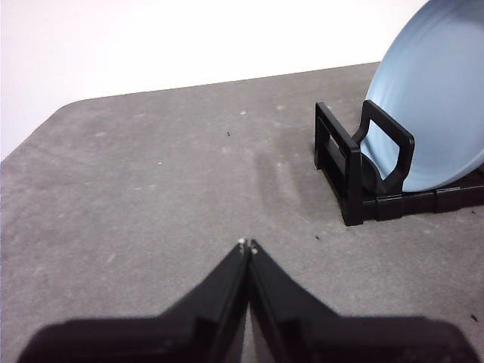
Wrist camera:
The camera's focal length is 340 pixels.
To aim at the blue plate at (431, 99), where should the TCP go, across and up or down (inches)? A rough figure will do. Leave out the unit. Positive means right and up.

7, 1

I need to know whether the plate rack at (355, 170) is less than 5 inches from the hand's fingertips. Return a boolean.

False

How far away from the viewer does the blue plate at (431, 99) sit (inches)? A rough figure will do. Leave out the unit.

14

